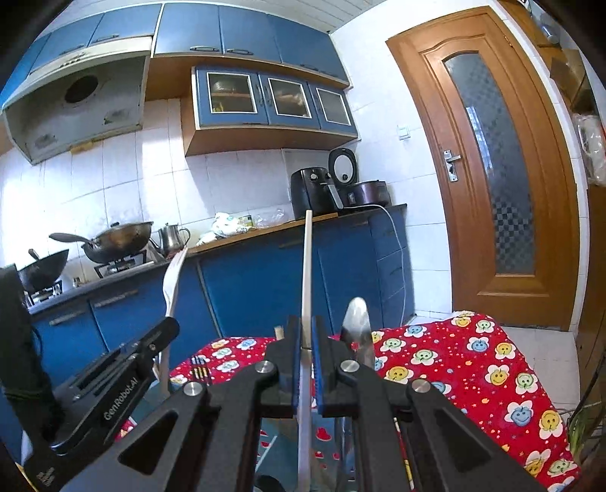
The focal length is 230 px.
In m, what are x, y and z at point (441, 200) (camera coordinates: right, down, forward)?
(0.807, -0.370, 1.158)

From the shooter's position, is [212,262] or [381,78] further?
[381,78]

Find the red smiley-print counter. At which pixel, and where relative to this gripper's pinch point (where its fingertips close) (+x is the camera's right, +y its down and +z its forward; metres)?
[474,363], offset (0.220, 0.093, 0.092)

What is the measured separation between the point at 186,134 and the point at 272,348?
1.263 metres

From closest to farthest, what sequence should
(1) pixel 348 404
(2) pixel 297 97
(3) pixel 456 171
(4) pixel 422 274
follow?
(1) pixel 348 404 < (3) pixel 456 171 < (2) pixel 297 97 < (4) pixel 422 274

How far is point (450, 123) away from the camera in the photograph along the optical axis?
92.7 cm

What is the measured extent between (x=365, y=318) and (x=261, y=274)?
695 mm

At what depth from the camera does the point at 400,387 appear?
7.1 cm

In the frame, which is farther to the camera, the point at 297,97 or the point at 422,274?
the point at 422,274

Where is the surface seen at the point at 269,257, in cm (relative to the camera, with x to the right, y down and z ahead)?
(-11.9, -2.1, 81.1)

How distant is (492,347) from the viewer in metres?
0.229

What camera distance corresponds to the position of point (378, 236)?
120.0 cm

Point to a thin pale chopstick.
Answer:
(305, 272)

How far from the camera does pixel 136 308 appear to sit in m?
0.539

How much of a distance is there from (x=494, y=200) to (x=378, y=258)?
0.751 meters

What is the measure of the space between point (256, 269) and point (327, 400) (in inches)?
28.87

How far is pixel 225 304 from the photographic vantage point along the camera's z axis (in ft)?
2.338

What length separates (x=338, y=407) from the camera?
0.066 m

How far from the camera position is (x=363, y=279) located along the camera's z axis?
1.132 meters
